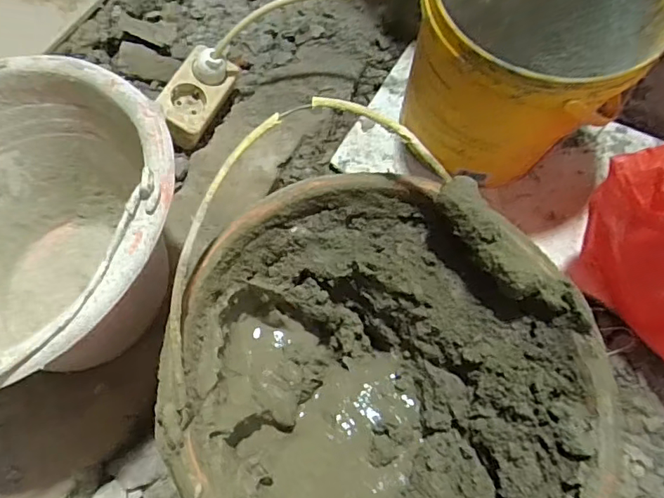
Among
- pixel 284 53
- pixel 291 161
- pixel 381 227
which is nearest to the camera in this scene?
pixel 381 227

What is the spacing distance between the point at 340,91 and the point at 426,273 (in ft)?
0.97

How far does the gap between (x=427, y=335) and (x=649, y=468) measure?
0.30 meters

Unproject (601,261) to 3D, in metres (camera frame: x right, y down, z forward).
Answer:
(0.242, 0.011, 0.506)

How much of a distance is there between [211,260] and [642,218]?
0.31 meters

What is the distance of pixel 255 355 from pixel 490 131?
0.28 meters

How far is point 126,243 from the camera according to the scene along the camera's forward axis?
30.5 centimetres

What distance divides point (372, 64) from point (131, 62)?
0.955ft

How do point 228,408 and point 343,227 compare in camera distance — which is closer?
point 228,408

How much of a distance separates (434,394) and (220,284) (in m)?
0.17

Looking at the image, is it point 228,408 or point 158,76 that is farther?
point 158,76

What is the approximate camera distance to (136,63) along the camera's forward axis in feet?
2.01

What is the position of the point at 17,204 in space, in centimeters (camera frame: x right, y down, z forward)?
(-29.2, -4.1, 45.8)

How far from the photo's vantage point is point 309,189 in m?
0.38

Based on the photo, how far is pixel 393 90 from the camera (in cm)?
62.4

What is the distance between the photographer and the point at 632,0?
0.47 m

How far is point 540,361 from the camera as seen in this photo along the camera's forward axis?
1.131 feet

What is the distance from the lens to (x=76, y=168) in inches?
18.44

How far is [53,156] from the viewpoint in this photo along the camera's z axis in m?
0.45

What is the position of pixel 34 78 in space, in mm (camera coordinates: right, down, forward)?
(-232, -133, 387)

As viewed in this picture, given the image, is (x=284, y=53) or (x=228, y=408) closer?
(x=228, y=408)

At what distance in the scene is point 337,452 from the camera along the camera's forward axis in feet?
1.23

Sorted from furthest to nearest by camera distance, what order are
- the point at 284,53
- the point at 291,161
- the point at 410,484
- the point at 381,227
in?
the point at 284,53, the point at 291,161, the point at 381,227, the point at 410,484
